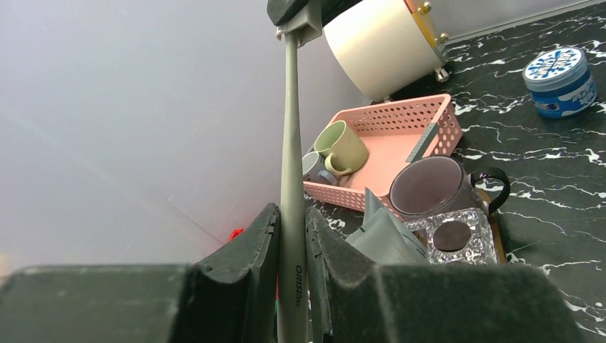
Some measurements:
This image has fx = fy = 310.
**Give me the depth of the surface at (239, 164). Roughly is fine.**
I'd say 703mm.

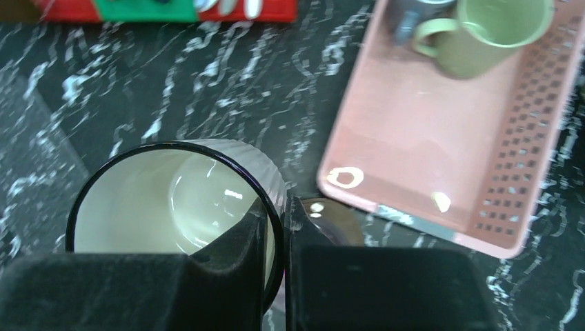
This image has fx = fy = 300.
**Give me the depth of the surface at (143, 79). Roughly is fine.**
I'd say 394mm.

